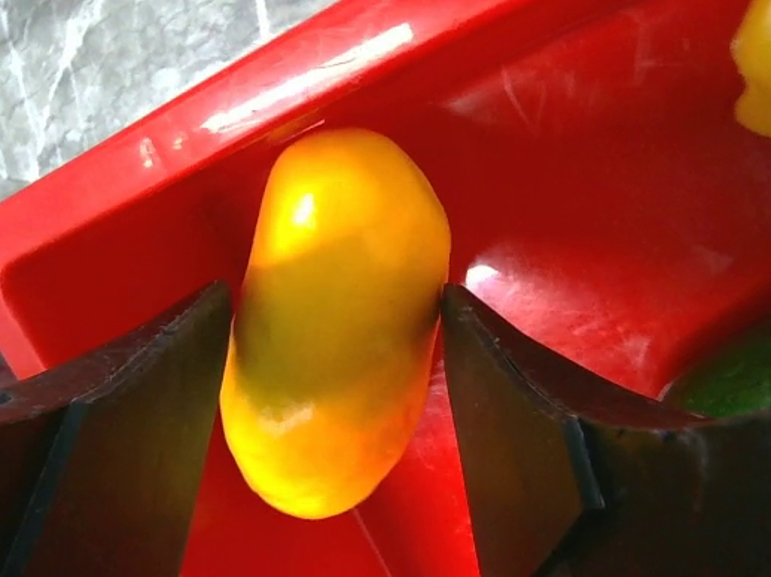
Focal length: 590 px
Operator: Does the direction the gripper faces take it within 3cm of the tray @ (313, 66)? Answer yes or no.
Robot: no
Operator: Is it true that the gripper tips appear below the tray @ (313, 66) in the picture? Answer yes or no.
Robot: yes
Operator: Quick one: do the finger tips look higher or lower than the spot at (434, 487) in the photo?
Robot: higher
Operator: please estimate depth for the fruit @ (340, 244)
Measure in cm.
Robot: 12.2
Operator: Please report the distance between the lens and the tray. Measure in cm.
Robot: 9.8
